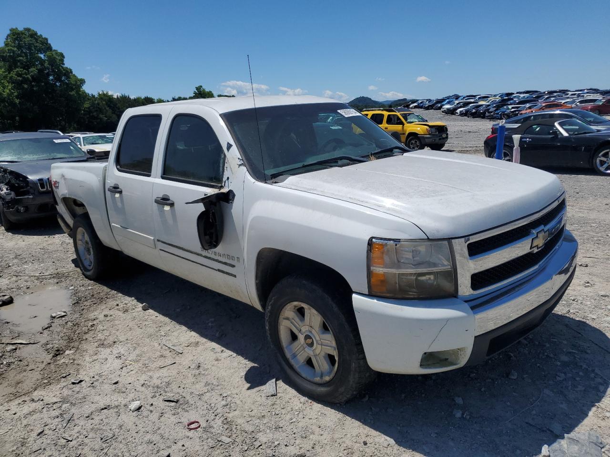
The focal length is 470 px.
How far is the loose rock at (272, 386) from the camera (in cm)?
320.1
